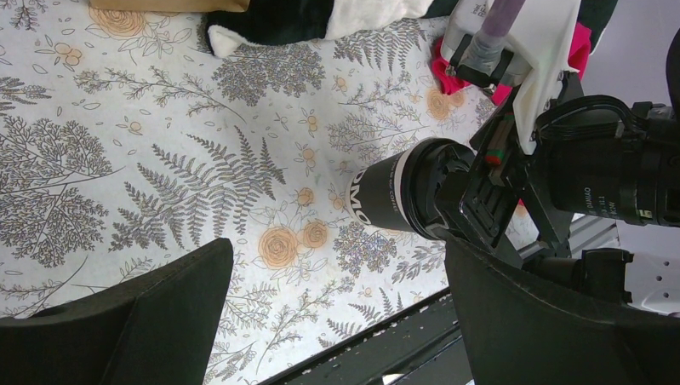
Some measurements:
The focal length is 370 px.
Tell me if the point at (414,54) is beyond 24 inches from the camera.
no
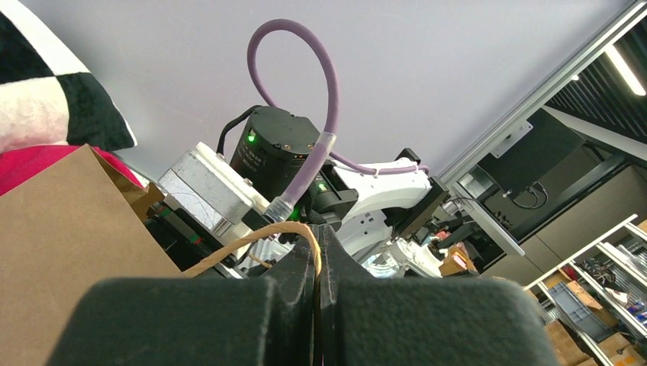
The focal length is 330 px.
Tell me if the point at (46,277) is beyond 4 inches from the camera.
yes
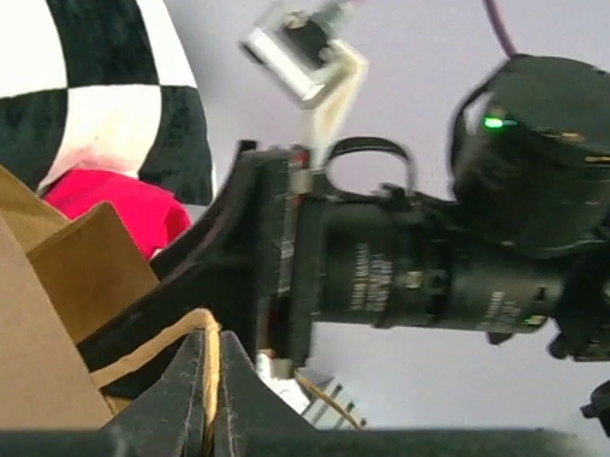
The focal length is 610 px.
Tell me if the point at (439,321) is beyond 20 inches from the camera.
no
